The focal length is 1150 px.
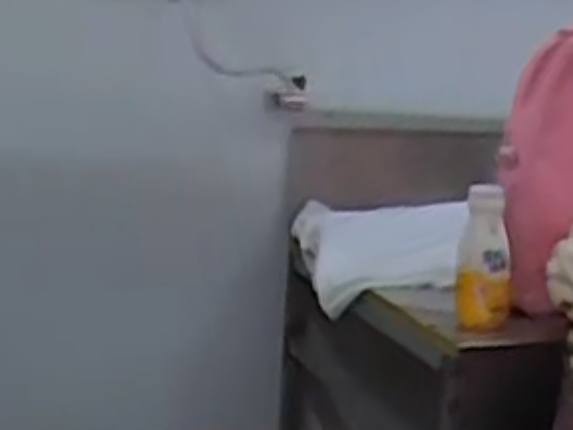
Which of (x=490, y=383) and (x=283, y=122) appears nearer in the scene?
(x=490, y=383)

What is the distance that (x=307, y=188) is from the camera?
1.958 meters

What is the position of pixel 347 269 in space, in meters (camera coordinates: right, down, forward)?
(0.082, 0.074, 1.551)

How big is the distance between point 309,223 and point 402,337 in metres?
0.367

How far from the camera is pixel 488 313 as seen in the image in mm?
1310

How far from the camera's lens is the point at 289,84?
6.261 ft

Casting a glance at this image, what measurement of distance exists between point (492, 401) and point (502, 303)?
118 millimetres

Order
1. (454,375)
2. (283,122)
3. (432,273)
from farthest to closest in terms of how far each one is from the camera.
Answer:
(283,122) → (432,273) → (454,375)

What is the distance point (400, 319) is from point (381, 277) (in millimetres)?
120

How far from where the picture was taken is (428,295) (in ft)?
4.959

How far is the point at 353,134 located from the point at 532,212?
2.100ft

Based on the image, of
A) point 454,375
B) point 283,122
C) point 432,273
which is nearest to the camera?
point 454,375

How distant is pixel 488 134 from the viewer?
7.132 ft

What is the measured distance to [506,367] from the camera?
1.271 metres

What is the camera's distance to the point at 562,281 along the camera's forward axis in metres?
1.261

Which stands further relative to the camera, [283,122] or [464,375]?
[283,122]

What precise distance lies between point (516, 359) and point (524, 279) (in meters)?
0.107

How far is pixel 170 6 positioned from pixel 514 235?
77.2 centimetres

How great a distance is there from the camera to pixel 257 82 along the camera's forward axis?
1.874 metres

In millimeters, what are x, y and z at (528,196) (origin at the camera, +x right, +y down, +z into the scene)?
(282, -22, 1339)

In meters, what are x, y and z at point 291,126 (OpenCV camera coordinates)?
(0.008, -0.144, 1.882)

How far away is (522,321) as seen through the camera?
135.0cm
